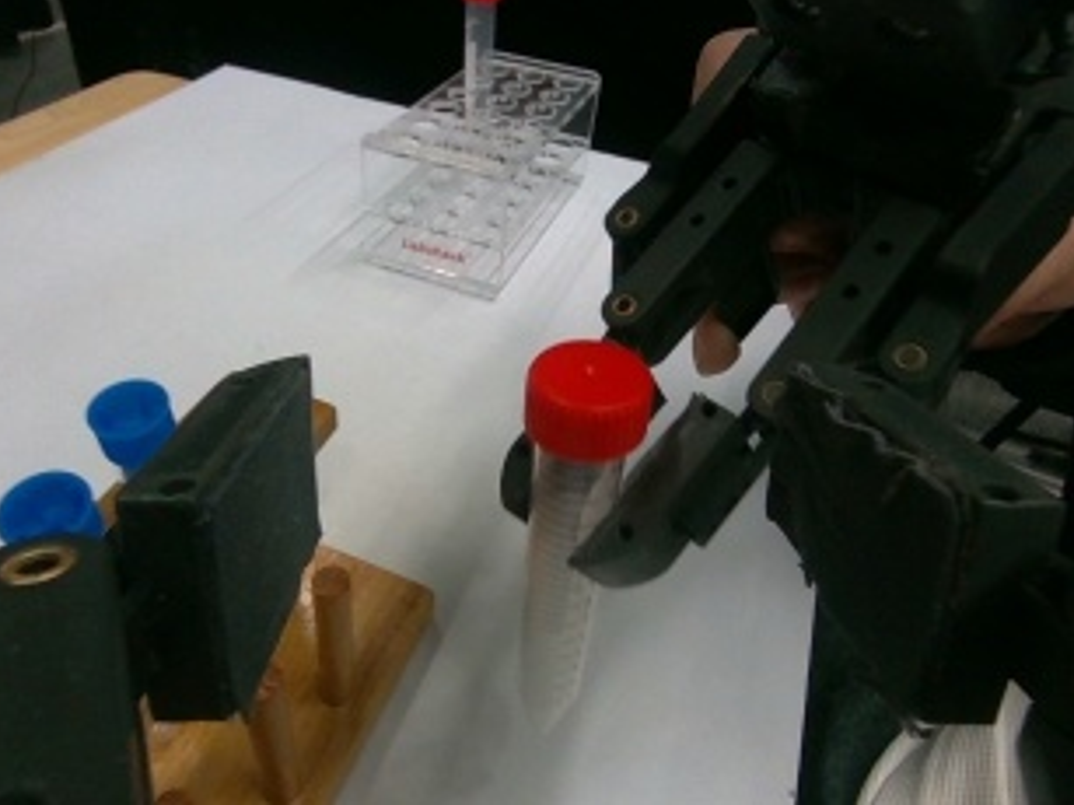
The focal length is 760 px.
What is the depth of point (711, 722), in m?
0.240
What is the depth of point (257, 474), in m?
0.080
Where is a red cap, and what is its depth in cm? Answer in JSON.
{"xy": [592, 390], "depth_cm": 12.2}
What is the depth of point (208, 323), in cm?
37.3
